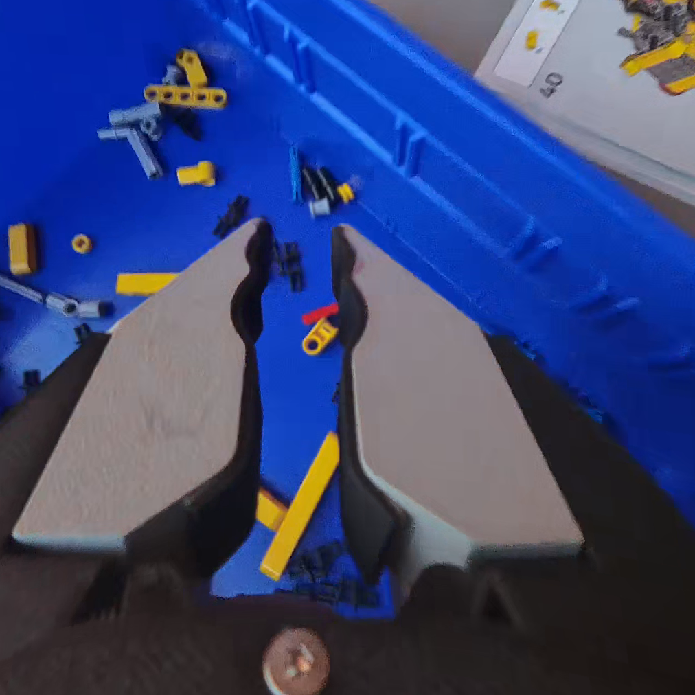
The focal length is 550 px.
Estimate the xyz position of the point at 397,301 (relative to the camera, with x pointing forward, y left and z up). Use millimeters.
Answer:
(103, -9, 10)

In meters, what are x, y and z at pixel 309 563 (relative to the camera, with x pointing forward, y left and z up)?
(0.214, 0.016, -0.076)

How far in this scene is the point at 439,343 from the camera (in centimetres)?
9.5

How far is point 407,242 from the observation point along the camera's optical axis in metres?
0.221

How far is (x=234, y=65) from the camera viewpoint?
0.212m

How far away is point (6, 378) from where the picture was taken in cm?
22.8

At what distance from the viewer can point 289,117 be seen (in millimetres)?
211

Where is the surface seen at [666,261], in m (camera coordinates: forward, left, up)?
(0.123, -0.068, 0.020)

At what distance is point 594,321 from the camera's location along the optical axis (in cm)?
16.5

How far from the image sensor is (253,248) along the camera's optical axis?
4.54 inches

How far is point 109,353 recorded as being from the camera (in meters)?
0.088

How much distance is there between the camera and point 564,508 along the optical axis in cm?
7.3
